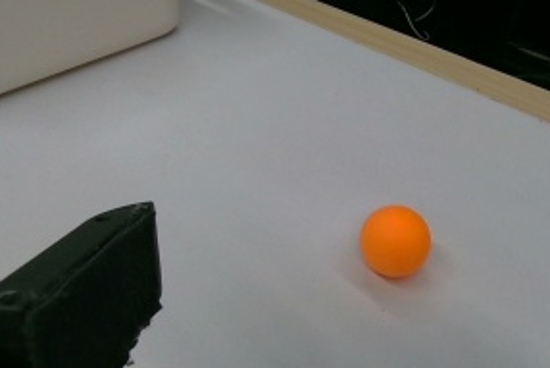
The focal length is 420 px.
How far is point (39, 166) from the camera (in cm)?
28.7
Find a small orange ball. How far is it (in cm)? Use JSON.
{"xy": [397, 237], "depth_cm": 21.5}
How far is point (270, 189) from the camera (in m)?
0.28
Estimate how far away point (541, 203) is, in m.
0.28
